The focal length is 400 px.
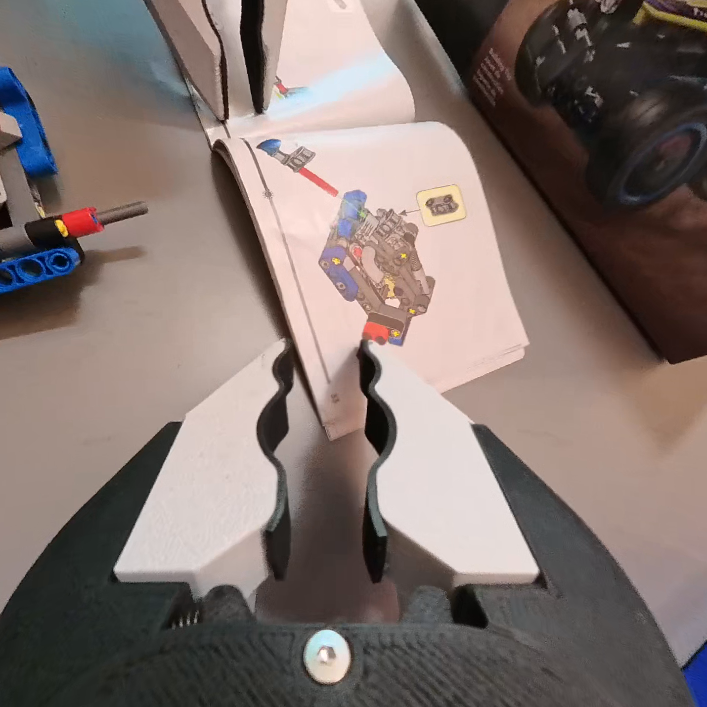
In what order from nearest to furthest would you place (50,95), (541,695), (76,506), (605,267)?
(541,695), (76,506), (50,95), (605,267)

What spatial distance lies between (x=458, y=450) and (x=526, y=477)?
14mm

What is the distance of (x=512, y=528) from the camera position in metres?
0.07

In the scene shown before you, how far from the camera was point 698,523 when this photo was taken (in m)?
0.20

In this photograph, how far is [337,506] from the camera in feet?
0.47

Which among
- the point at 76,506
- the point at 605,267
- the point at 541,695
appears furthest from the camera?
the point at 605,267

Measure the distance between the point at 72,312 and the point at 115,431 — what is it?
4.4 centimetres

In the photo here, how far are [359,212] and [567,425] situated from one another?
0.440 ft

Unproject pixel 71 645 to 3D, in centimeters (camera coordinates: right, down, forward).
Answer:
(-3.8, 4.0, 4.9)

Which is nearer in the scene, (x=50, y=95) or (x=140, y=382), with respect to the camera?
(x=140, y=382)

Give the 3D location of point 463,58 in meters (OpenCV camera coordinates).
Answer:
(0.058, -0.156, 0.229)

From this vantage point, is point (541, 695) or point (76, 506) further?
point (76, 506)

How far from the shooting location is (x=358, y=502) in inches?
5.73

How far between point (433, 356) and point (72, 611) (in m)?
0.14

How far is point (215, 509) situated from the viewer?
69 millimetres

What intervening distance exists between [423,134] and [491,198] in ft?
0.18

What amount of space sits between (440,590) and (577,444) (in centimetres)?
15.8

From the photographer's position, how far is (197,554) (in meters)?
0.06

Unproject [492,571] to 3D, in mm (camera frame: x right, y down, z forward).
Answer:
(22, 35, 63)

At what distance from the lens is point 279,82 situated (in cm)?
19.1

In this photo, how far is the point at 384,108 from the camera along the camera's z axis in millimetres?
203

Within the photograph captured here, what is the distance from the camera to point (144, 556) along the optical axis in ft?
0.20
